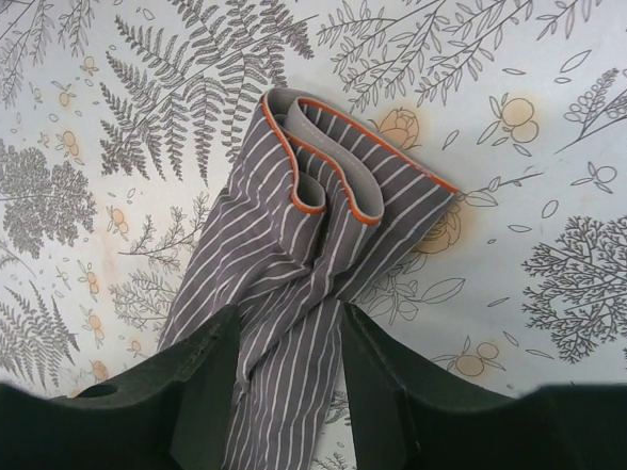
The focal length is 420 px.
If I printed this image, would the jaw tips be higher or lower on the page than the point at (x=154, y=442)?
higher
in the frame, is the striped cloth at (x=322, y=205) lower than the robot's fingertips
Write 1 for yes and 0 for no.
0
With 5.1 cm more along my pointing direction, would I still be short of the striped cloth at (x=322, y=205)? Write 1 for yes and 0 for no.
0
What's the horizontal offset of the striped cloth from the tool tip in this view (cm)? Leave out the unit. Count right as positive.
+1.2
